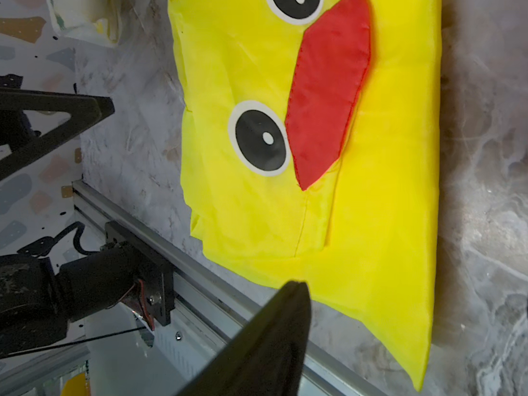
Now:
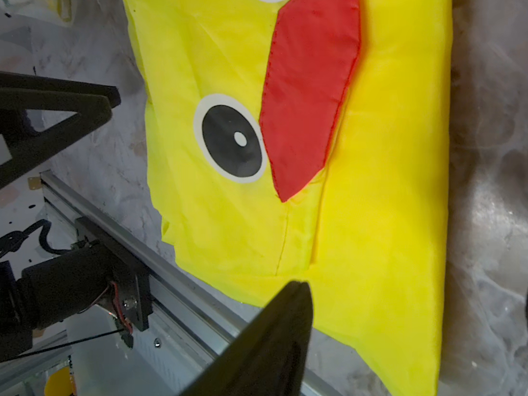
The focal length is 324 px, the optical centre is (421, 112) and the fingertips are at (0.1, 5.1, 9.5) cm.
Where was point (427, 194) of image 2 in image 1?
[422, 179]
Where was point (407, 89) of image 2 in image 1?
[407, 91]
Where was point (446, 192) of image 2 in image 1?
[438, 177]
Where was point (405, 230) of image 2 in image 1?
[405, 211]
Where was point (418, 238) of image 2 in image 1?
[415, 217]
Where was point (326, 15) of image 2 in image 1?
[343, 34]
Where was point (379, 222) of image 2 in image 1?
[383, 204]
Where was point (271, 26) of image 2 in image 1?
[298, 44]
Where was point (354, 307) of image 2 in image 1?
[361, 283]
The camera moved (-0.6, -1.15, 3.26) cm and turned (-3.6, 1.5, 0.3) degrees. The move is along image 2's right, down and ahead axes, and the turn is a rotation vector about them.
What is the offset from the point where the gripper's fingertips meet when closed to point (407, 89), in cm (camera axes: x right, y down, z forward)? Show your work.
In image 1: (407, 91)
Lens distortion: small
Without the rotation = (407, 91) rotated by (3.6, -1.5, -0.3) degrees = (398, 70)
Parallax in y = 70 − 89 = -19 px
Pixels from centre = 70 − 112 = -42 px
Depth = (focal length × move down − pixels from centre × move ahead) ÷ parallax = (324 × (-1.15) − (-42) × 3.26) ÷ (-19) = (-372.6 − (-136.92)) ÷ (-19) = -235.68 ÷ (-19) = 12.4 cm
Right of the camera = (x − centre x) × depth ÷ focal length = (407 − 421) × 12.4 ÷ 324 = -0.5 cm
Down from the camera = (y − centre y) × depth ÷ focal length = (89 − 112) × 12.4 ÷ 324 = -0.9 cm
From the fingertips = (right, down, depth) − fingertips = (-0.5, -0.9, 12.4) − (0.1, 5.1, 9.5) = (-0.6, -6.0, 2.9) cm
Would closing now pinch that exact spot? no
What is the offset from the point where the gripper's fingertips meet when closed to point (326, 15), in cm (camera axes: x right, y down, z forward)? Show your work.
In image 1: (343, 34)
Lens distortion: small
Without the rotation = (343, 34) rotated by (3.6, -1.5, -0.3) degrees = (332, 12)
Parallax in x = 332 − 326 = 6 px, too small to triangulate
Estimated depth ≈ 14.6 cm
Right of the camera ≈ -4.3 cm
Down from the camera ≈ -4.1 cm
From the fingertips = (right, down, depth) − fingertips = (-4.3, -4.1, 14.6) − (0.1, 5.1, 9.5) = (-4.4, -9.2, 5.1) cm
Would closing now pinch that exact spot? no
